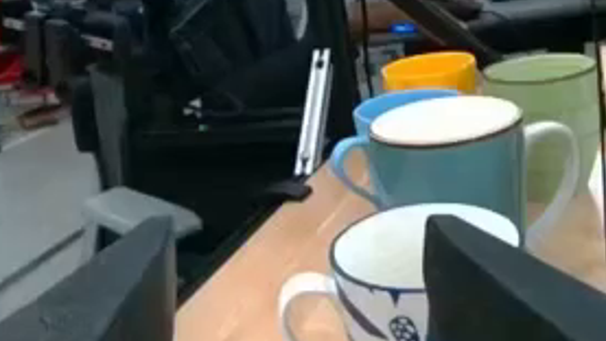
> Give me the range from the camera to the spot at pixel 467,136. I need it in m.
Depth: 0.419 m.
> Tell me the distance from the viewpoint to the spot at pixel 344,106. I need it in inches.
About 32.2 in from the camera.
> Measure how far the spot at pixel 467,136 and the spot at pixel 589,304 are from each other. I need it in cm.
Around 34.8 cm, point to point.
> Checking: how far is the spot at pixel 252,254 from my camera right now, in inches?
23.1 in from the camera.
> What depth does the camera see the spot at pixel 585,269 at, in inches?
The depth is 19.1 in.
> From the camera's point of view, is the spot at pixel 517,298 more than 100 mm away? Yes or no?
no
